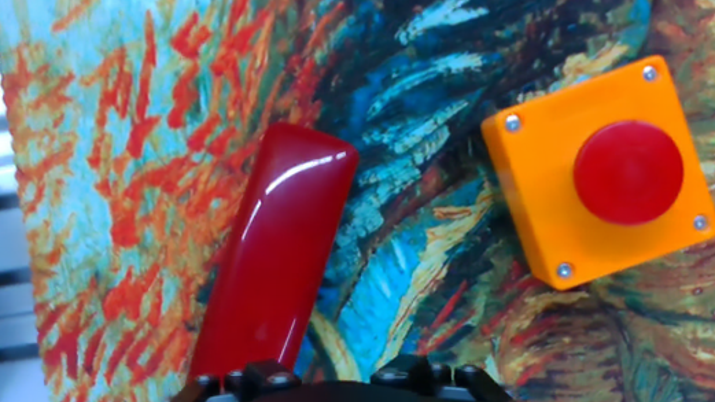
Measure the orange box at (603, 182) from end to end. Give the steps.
Real size ≈ 7.8 cm
Edges: (570, 87), (632, 265)
Apparent size = sqrt((632 - 570)^2 + (265 - 87)^2) = 188 px
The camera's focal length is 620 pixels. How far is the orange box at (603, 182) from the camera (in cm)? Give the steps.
Depth = focal length * real size / apparent size = 620 * 7.8 / 188 = 25.7 cm
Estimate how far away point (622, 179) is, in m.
0.23
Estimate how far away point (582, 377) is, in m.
0.32
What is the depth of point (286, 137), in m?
0.30
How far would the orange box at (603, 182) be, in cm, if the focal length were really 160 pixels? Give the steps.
Depth = focal length * real size / apparent size = 160 * 7.8 / 188 = 6.6 cm
